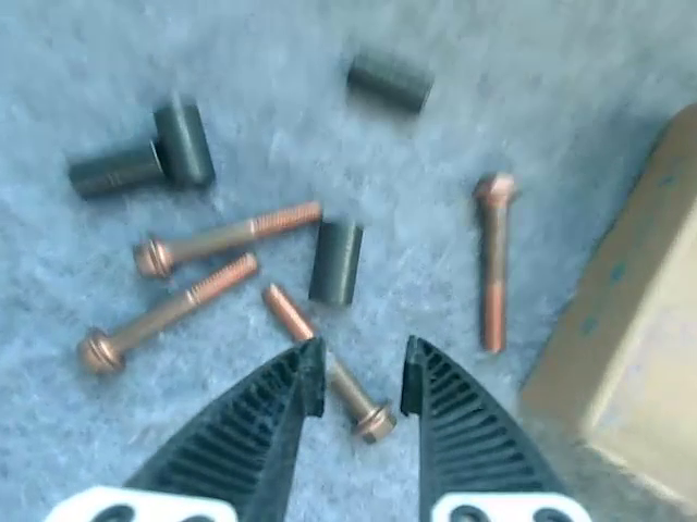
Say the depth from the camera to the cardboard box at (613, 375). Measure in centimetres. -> Depth: 15.8 centimetres.
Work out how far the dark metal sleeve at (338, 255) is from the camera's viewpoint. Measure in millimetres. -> It's about 194 millimetres away.
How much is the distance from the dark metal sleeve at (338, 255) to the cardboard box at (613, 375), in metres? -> It's about 0.105 metres.
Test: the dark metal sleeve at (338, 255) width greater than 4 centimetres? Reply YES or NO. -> NO.
